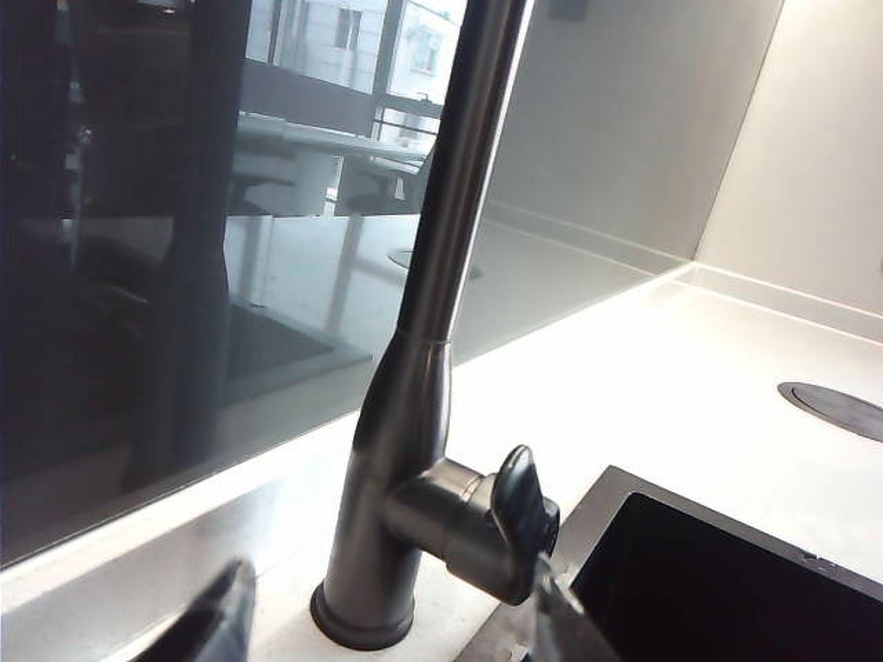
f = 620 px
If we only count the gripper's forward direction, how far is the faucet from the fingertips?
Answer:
4.9 inches
